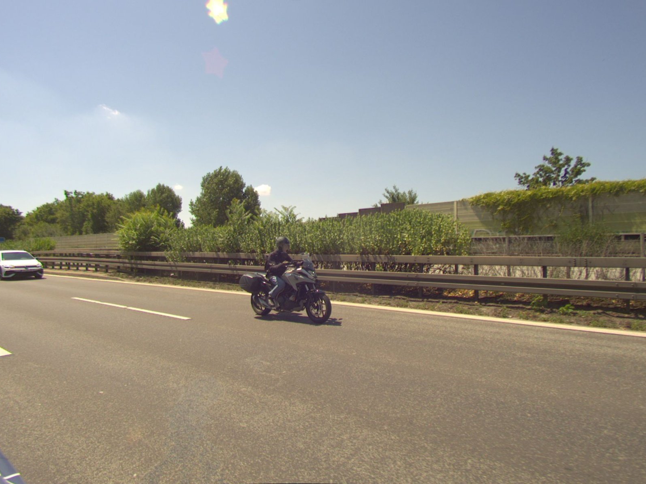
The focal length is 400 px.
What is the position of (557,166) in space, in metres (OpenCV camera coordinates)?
(18.27, -5.72, 32.68)

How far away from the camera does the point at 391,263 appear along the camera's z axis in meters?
10.4

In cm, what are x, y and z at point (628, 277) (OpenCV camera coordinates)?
(559, 64, 775)

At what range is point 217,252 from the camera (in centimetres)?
1468

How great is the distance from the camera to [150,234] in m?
18.9

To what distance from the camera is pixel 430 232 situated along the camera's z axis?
34.9 ft

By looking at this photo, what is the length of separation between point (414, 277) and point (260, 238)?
217 inches

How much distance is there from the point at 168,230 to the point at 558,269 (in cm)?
1641

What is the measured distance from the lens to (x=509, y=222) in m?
27.8

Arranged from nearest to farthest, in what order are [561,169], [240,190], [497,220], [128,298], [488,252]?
[488,252], [128,298], [497,220], [561,169], [240,190]

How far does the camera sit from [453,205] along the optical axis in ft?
98.7

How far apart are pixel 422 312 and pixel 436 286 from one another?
2.29 ft

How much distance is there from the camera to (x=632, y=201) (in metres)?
24.0

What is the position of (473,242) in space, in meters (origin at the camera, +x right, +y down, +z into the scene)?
(3.87, 0.01, 10.66)

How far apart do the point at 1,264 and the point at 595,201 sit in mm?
34341

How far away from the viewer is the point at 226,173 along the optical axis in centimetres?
6129

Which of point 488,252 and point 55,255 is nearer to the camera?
point 488,252

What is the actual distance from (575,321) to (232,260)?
10111 mm

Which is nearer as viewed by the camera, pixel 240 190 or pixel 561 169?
pixel 561 169

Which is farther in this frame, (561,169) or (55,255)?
(561,169)

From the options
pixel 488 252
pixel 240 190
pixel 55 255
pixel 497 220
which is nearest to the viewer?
pixel 488 252

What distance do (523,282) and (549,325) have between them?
2.39 metres

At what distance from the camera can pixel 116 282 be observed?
1802 centimetres
